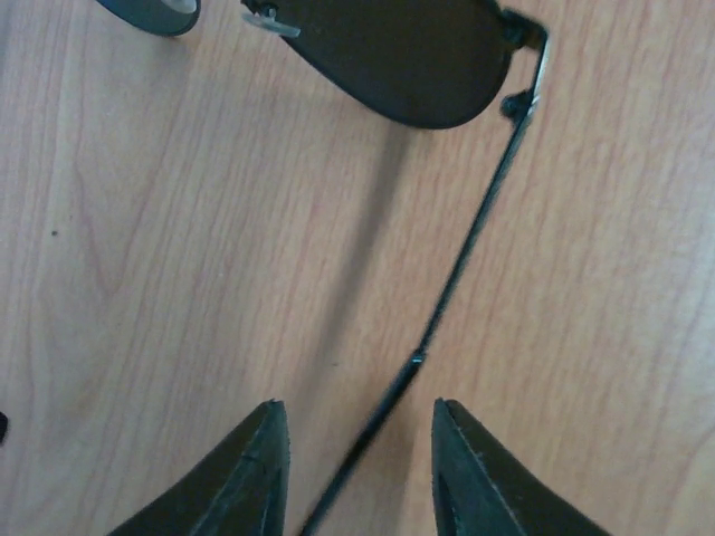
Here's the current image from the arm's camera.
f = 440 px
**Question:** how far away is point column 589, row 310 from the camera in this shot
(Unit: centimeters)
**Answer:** 10.1cm

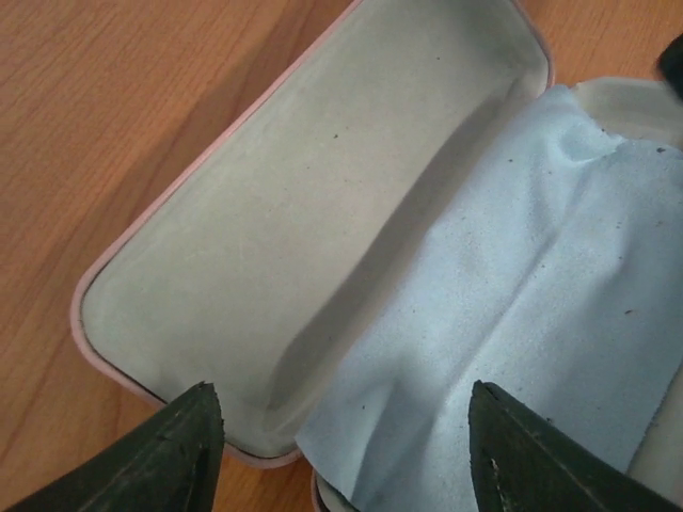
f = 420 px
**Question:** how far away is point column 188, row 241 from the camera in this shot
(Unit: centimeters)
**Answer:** 13.1cm

